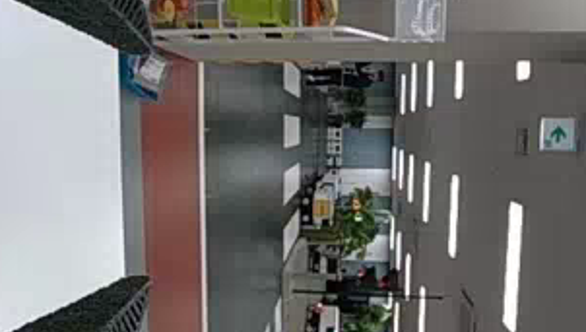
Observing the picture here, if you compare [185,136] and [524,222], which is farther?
[524,222]

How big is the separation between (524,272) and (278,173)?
3.659m

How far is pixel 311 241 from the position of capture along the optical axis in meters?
9.110

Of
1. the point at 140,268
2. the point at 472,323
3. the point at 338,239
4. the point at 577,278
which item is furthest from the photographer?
the point at 338,239

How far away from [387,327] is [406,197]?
372.1 cm

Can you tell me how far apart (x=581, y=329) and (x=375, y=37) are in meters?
2.727

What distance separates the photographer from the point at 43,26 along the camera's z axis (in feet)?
1.370

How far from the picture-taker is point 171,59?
9.088 feet

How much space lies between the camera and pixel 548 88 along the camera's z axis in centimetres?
340.6

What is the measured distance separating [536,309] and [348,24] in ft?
10.302

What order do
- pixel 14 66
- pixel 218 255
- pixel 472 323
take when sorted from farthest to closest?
pixel 472 323 → pixel 218 255 → pixel 14 66

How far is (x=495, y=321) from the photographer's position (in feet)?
15.111

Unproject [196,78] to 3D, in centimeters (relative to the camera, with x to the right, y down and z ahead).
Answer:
(-71.3, -65.4, 319.8)

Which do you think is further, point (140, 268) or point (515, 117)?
point (515, 117)

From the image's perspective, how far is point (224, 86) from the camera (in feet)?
12.720

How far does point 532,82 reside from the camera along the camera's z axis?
369.6 centimetres

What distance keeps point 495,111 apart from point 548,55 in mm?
2400

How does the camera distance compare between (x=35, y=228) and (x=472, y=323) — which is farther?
(x=472, y=323)

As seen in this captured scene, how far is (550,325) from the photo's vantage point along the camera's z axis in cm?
334.2

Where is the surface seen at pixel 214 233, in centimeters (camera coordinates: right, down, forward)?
(-66.4, 58.1, 364.7)

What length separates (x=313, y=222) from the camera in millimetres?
9242

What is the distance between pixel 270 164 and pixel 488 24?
419.8 cm

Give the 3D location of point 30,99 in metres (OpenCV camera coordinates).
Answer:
(-0.242, -0.061, 0.401)
